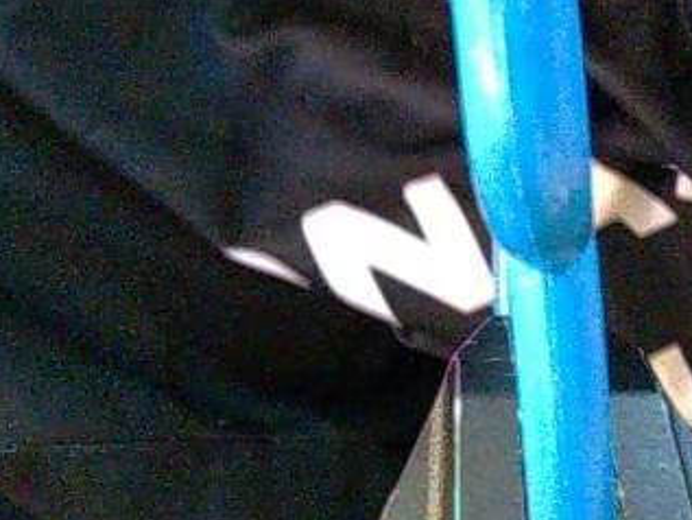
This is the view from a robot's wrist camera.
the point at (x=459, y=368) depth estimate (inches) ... 2.8
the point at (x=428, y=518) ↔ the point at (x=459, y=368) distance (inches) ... 0.5
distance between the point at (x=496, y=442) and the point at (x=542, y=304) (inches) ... 0.8
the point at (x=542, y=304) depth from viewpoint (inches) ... 1.9
